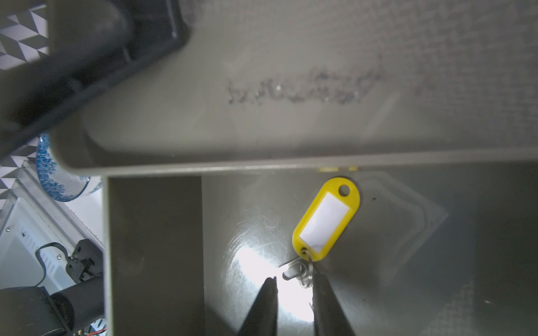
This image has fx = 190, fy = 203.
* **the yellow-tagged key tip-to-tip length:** 5.1 cm
